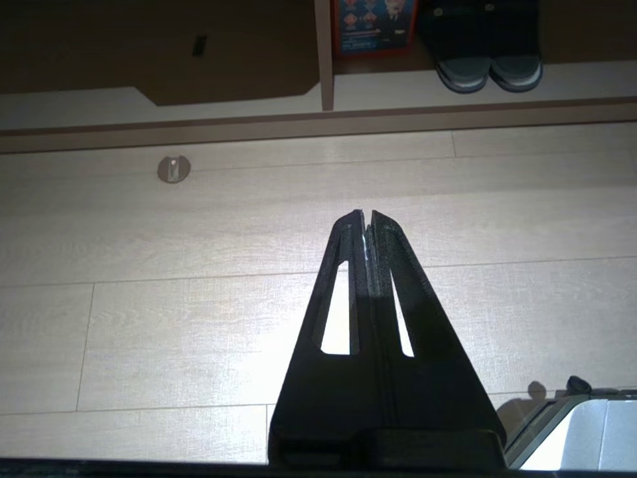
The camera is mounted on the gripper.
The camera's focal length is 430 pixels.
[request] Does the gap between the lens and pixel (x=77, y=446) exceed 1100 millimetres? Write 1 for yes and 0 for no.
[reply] 0
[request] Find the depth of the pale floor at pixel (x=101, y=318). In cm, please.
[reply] 69 centimetres.
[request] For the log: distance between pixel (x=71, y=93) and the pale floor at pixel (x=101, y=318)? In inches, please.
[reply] 15 inches.
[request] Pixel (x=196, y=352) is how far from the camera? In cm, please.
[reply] 66 centimetres.
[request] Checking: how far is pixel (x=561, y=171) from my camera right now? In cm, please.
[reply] 73 centimetres.
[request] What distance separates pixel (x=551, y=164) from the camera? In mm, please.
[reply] 735 millimetres.
